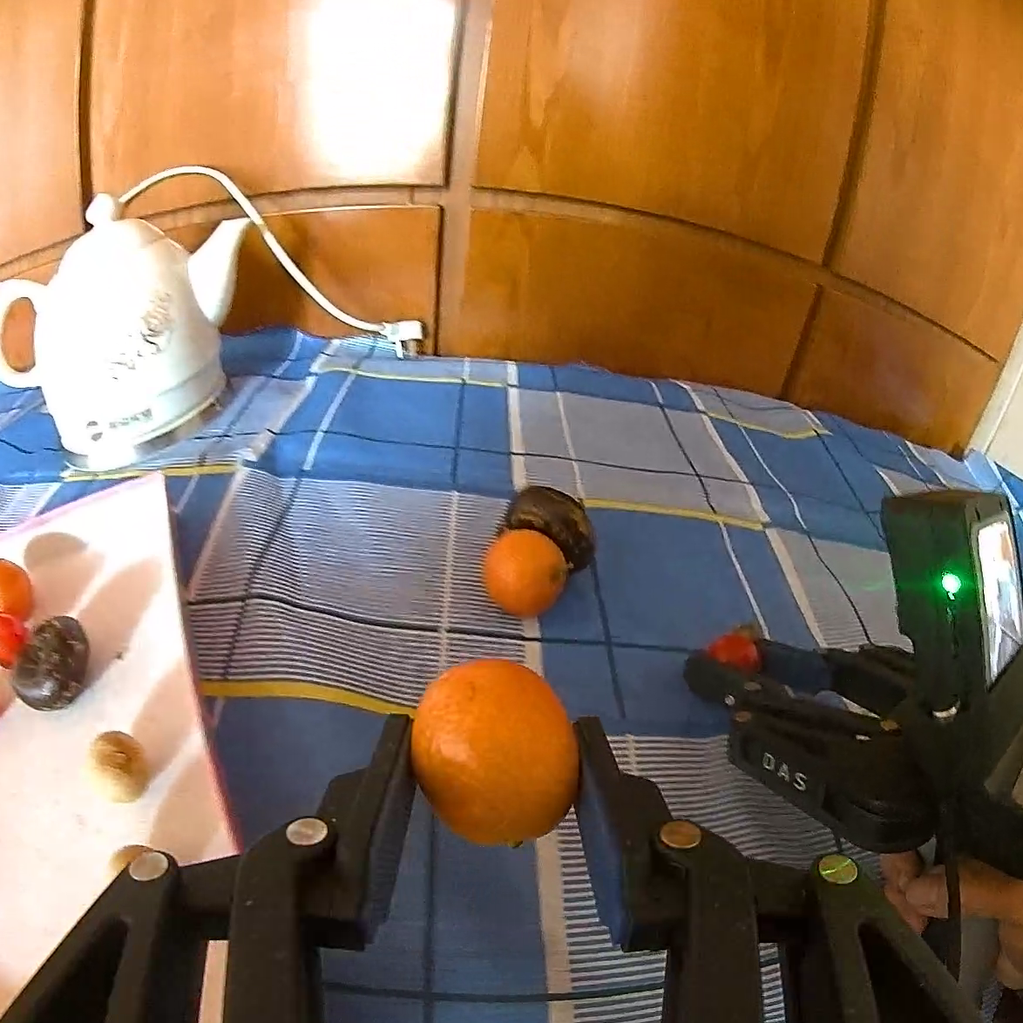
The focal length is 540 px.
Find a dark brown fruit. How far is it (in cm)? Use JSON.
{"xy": [51, 668], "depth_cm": 16.7}
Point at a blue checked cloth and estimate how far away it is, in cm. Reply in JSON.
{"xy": [337, 507], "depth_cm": 29.2}
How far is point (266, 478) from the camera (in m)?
0.299
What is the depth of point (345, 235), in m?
0.396
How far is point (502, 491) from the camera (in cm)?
32.2
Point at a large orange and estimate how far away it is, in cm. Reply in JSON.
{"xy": [492, 731], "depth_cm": 10.2}
